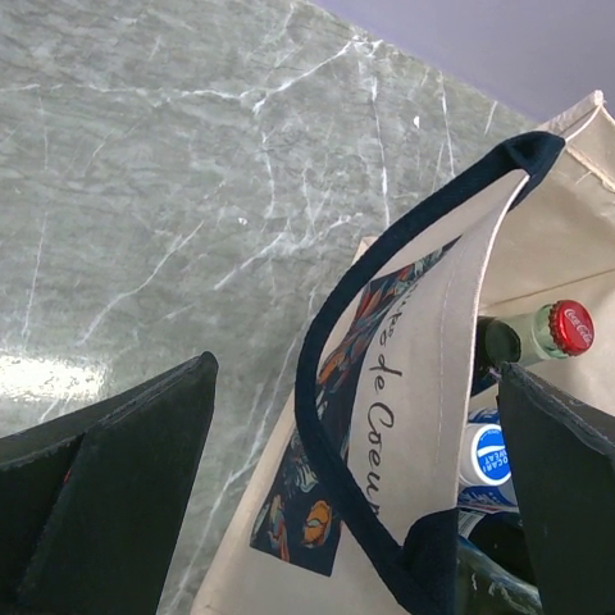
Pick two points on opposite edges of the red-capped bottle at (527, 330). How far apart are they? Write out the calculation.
True span: about 2.6 cm
Endpoints: (523, 313), (536, 362)
Span in the image = sqrt((536 - 523)^2 + (362 - 313)^2) = 51 px
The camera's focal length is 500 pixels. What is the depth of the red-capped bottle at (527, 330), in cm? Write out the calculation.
Distance = focal length * true span / span in the image = 500 * 2.6 / 51 = 25.5 cm
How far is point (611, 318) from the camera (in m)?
0.36
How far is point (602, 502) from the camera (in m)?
0.08
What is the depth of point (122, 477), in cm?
9.6
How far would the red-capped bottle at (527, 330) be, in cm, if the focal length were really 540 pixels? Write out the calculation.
Distance = focal length * true span / span in the image = 540 * 2.6 / 51 = 27.5 cm
